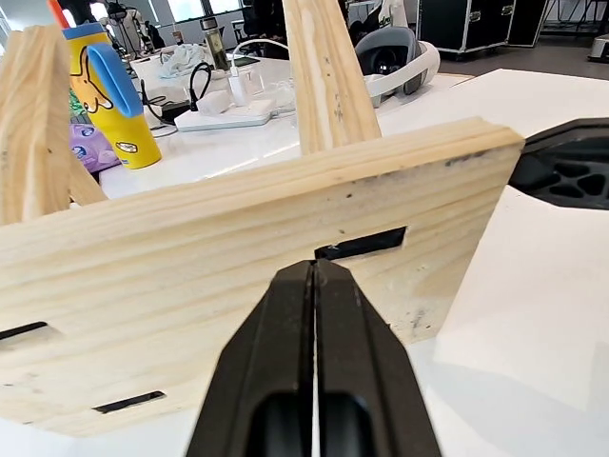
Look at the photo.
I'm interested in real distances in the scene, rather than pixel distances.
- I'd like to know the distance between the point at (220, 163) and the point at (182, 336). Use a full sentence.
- The segment joining the point at (220, 163) and the point at (182, 336) has a length of 410 mm.
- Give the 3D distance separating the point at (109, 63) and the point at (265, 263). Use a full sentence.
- Taking depth into account, the point at (109, 63) and the point at (265, 263) are 483 mm apart.
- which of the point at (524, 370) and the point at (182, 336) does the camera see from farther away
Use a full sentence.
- Of the point at (524, 370) and the point at (182, 336), the more remote from the camera is the point at (524, 370).
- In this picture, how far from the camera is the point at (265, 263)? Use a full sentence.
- Along the camera's viewing axis, the point at (265, 263) is 106 mm out.
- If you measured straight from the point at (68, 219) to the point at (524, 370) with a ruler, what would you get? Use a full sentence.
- The estimated distance from the point at (524, 370) to the point at (68, 219) is 229 mm.
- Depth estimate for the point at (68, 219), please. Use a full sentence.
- The distance between the lens and the point at (68, 219) is 90 mm.
